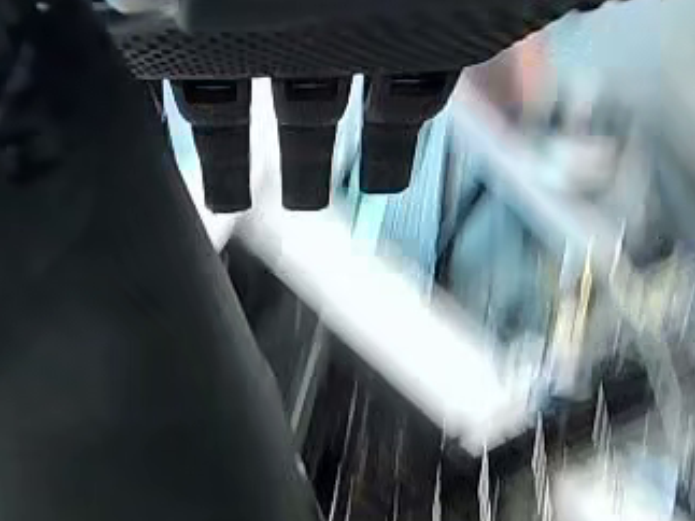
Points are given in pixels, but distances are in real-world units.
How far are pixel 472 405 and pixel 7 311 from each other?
0.606 meters

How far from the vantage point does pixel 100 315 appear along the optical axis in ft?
0.182

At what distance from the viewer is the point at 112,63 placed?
0.054 metres

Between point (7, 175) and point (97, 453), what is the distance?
2.8 cm

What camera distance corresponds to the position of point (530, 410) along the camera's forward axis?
19.83 inches

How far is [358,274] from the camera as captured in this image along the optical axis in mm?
606

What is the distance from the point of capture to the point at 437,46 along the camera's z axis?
8.3 cm

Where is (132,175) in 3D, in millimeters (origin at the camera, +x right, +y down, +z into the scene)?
(-19, -8, 56)

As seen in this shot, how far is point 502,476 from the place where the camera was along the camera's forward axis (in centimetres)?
51.7

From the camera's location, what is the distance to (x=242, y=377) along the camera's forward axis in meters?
0.069

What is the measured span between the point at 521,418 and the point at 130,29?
0.486 meters

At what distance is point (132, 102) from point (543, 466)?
49.6 centimetres

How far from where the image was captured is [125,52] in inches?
3.11

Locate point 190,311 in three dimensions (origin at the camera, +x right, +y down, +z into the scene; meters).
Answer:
(-0.016, 0.005, 0.062)

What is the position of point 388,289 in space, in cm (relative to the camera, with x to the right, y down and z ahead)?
(3.6, 2.7, 63.2)

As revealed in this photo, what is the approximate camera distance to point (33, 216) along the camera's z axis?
5.0 cm
